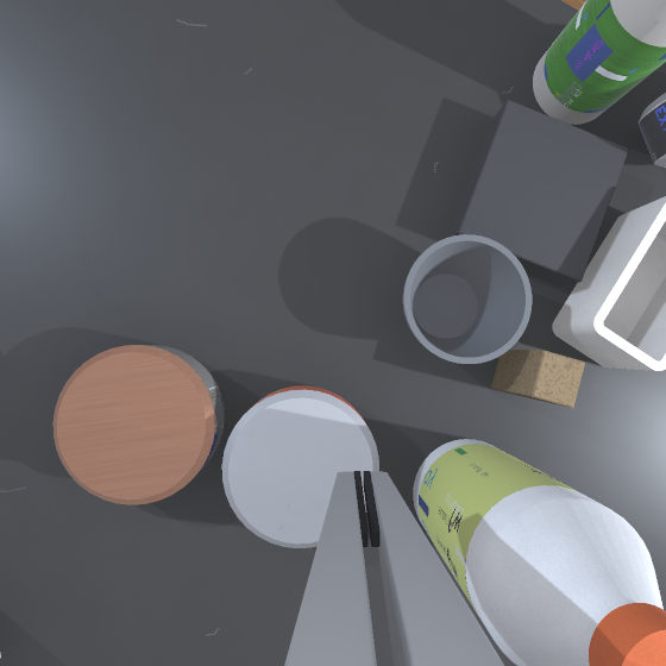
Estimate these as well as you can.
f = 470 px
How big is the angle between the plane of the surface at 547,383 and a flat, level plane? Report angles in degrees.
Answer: 0
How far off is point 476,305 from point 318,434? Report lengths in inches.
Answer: 5
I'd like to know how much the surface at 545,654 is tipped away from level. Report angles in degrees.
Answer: 58
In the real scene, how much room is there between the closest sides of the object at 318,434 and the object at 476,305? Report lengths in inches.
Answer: 2
